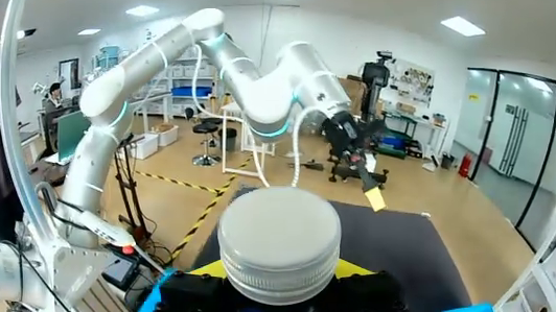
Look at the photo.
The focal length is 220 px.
Query: For a two-finger grasp, how wide is the cap near (278, 234)? No need to be exact. Reply in plain English.
Result: That'd be about 4 cm.
Query: Camera distance of the cap near (278, 234)? No need to be exact. Reply in plain English.
Result: It's 7 cm away.
